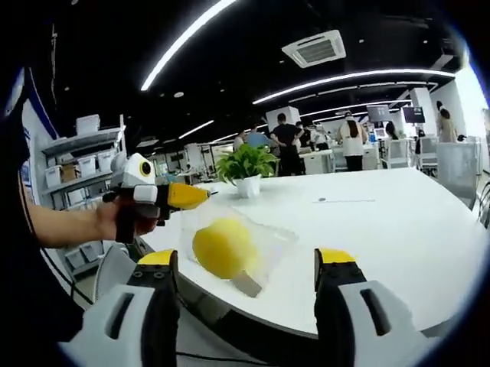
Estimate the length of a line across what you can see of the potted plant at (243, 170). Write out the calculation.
True size: about 27.9 cm
Edges: (233, 183), (262, 147)
Apparent size = sqrt((262 - 233)^2 + (183 - 147)^2) = 46 px
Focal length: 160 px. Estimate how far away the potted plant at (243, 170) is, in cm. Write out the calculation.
Depth = focal length * true size / apparent size = 160 * 27.9 / 46 = 97.0 cm
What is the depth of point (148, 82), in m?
1.871
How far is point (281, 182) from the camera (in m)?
1.219
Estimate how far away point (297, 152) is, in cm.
298.9
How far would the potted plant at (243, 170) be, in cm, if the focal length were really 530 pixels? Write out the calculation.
Depth = focal length * true size / apparent size = 530 * 27.9 / 46 = 321.5 cm
